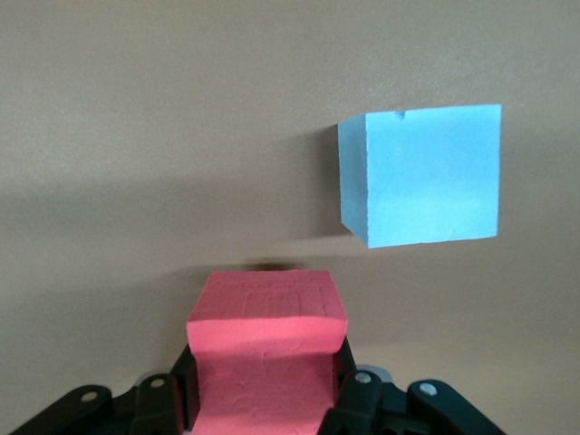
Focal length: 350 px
<question>Work out how far the light blue foam cube at 422,177 is from the red foam cube at 265,348. (in m)</question>
<answer>0.098 m</answer>
<question>In this image, which is closer: the light blue foam cube at 422,177 or the red foam cube at 265,348?</question>
<answer>the red foam cube</answer>
<question>What's the distance to the spot at pixel 538,45 from the camera position in m?</question>
<answer>0.203 m</answer>
<question>Compare the depth of the spot at pixel 236,388 and the spot at pixel 241,62. Which is farther?</question>
<answer>the spot at pixel 241,62</answer>
<question>please estimate depth for the spot at pixel 85,138
(in m)</question>
<answer>0.195 m</answer>
<question>How far away does the spot at pixel 539,170 sit from the point where this was shot in m?</question>
<answer>0.218 m</answer>
<question>I'm wondering how far the spot at pixel 241,62 is from the spot at pixel 85,138. (in m)</question>
<answer>0.097 m</answer>
